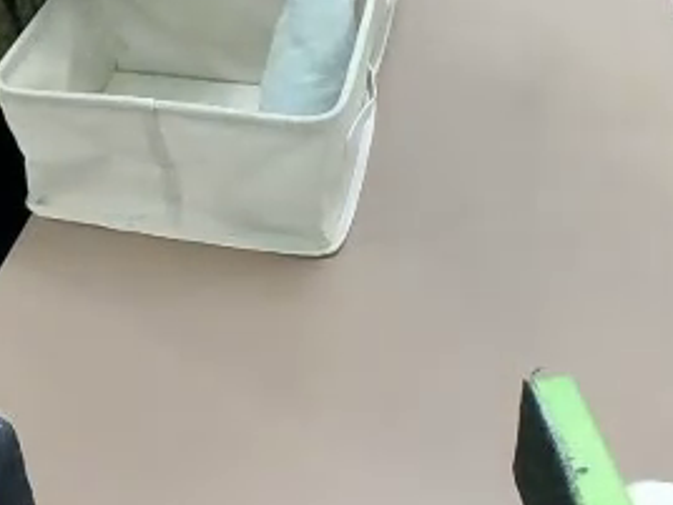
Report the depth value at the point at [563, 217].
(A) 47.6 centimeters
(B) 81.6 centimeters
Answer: B
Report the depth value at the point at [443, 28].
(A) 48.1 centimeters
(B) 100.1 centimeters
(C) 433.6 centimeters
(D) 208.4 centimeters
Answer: B
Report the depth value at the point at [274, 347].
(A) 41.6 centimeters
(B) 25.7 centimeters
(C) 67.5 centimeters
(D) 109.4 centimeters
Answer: C
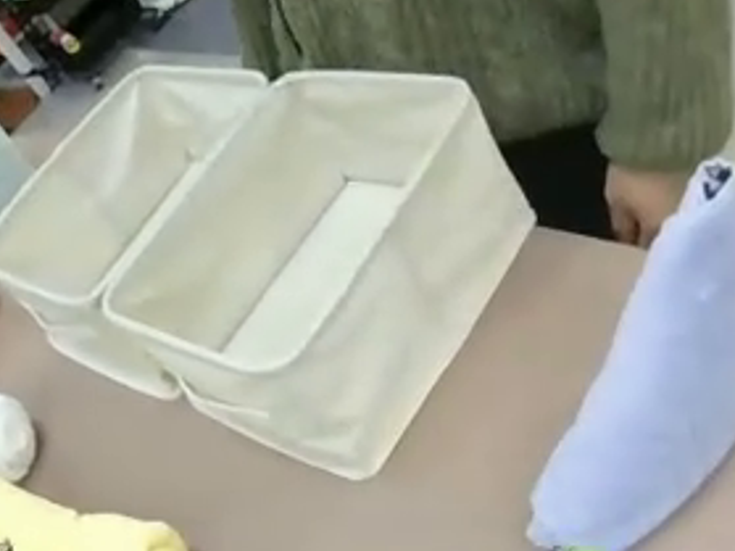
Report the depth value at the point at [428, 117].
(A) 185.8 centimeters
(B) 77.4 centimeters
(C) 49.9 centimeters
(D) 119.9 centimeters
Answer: B
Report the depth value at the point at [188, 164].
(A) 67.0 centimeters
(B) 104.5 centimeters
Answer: B
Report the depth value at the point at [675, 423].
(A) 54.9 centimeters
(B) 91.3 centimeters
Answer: A
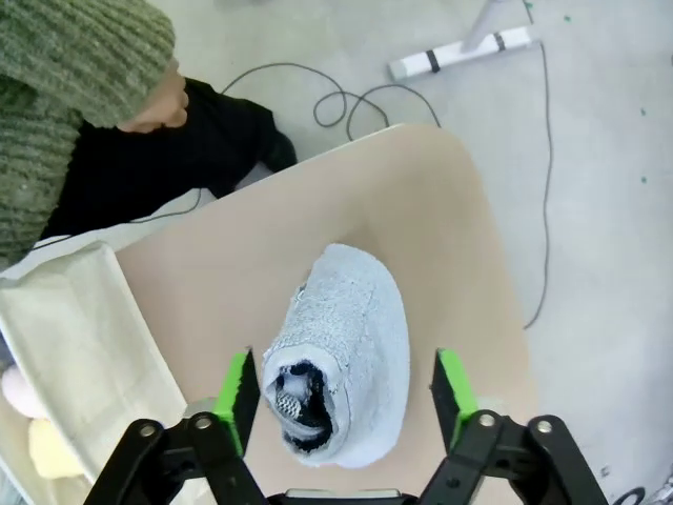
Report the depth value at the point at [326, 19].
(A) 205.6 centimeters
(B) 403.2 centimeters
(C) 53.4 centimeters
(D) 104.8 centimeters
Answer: D
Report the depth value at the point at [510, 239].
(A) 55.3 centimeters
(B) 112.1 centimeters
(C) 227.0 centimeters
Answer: B
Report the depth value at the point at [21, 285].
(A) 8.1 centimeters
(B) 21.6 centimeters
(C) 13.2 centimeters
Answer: B
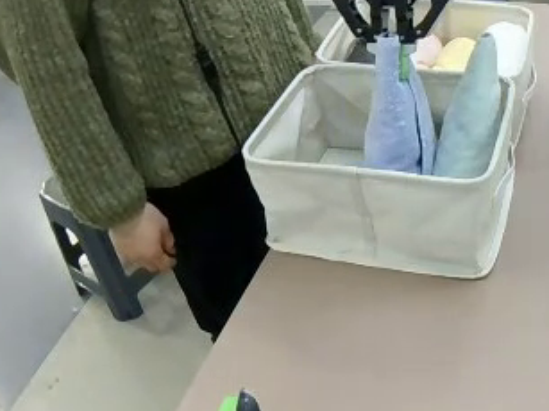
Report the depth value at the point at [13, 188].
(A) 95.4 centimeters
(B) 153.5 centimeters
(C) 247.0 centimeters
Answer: C
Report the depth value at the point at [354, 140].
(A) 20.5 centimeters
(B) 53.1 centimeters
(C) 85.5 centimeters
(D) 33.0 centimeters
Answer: C
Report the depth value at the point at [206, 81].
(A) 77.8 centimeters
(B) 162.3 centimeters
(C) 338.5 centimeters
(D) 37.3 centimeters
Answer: A
